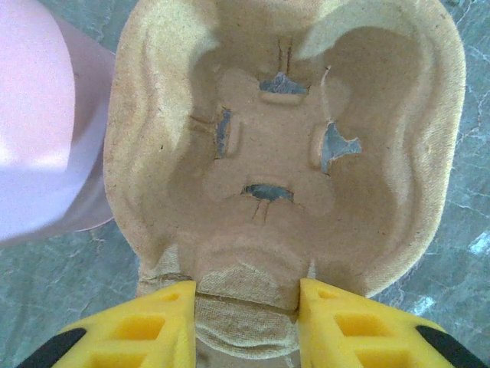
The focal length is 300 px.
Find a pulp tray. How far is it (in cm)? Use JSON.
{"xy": [283, 176], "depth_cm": 12.8}
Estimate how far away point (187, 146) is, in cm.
10.6
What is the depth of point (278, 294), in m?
0.09
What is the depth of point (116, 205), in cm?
9.1
